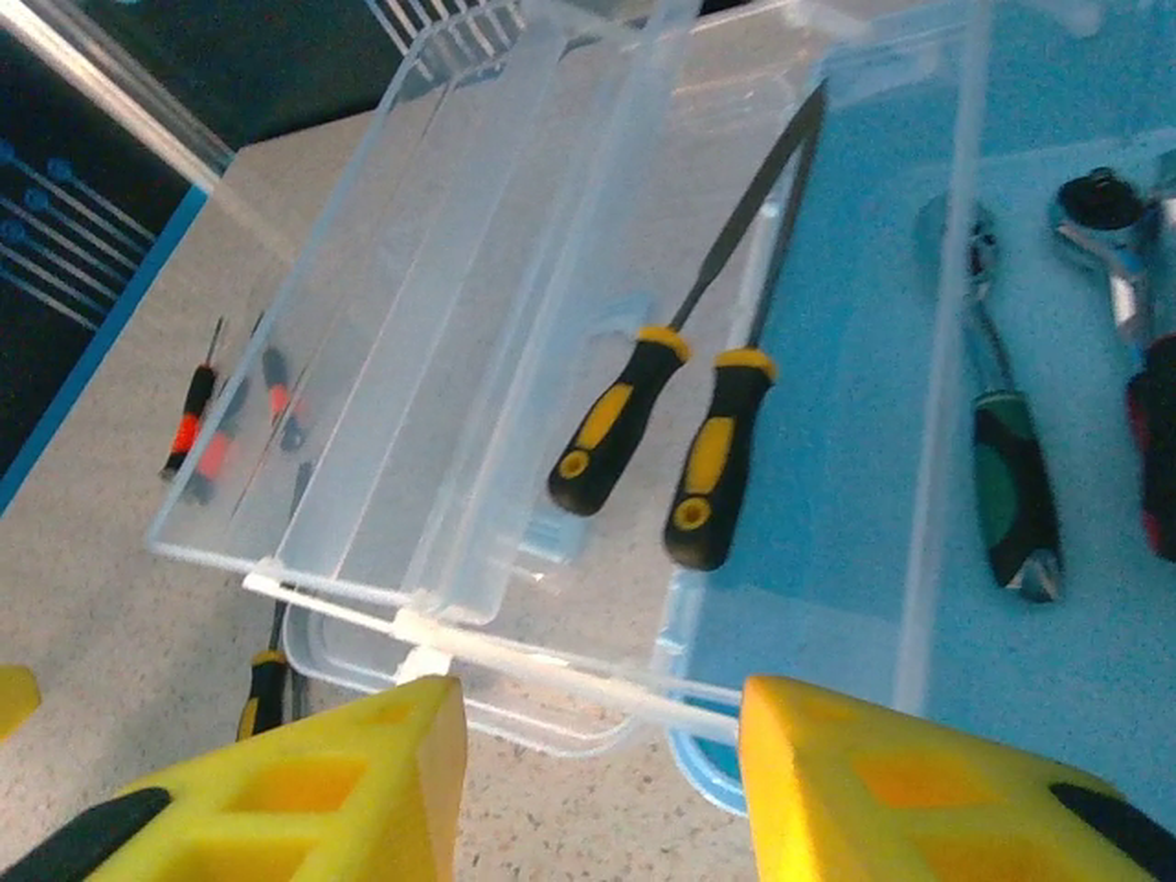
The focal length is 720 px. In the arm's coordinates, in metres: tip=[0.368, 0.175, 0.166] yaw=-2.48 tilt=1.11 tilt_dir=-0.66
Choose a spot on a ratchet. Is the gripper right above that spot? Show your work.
Ratchet: at (1007, 497)
Going straight down, the gripper lands at: (837, 832)
Gap right in the image ≈ 0.070 m
Gap up in the image ≈ 0.081 m
Image right, in the arm's axes = (cos(yaw), sin(yaw)) = (cos(-2.48), sin(-2.48)) = (-0.789, -0.614)
Image up, in the arm's axes = (-sin(yaw), cos(yaw)) = (0.614, -0.789)
Move = gap right × image right + gap up × image up = 0.070 × (-0.789, -0.614) + 0.081 × (0.614, -0.789) = (-0.005, -0.107) m
New position = tip + move = (0.368, 0.175) + (-0.005, -0.107) = (0.363, 0.068) m
Length of the move = √((-0.005)² + (-0.107)²) = 0.107 m
Lined up (within 0.02 m)? 0.107 ≥ 0.02, so no
